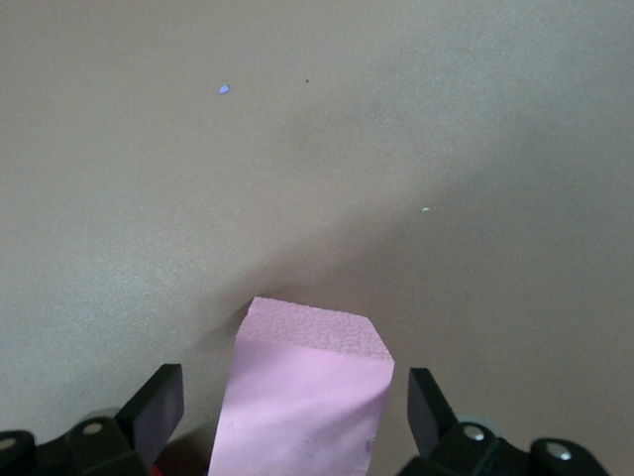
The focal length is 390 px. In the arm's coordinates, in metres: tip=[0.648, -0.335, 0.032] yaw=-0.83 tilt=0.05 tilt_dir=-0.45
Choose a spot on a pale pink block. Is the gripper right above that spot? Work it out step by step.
Pale pink block: pixel (302, 392)
Going straight down, the gripper lands at: (296, 387)
Offset right in the image ≈ 0.003 m
Offset up in the image ≈ 0.011 m
Image right, in the arm's axes = (cos(yaw), sin(yaw)) = (cos(-0.83), sin(-0.83)) = (0.675, -0.738)
Image up, in the arm's axes = (-sin(yaw), cos(yaw)) = (0.738, 0.675)
Move = offset right × image right + offset up × image up = 0.003 × (0.675, -0.738) + 0.011 × (0.738, 0.675) = (0.010, 0.005) m
Target = tip + move = (0.648, -0.335) + (0.010, 0.005) = (0.658, -0.330) m
Distance to move = √(0.010² + 0.005²) = 0.011 m
Lined up (within 0.02 m)? 0.011 < 0.02, so yes
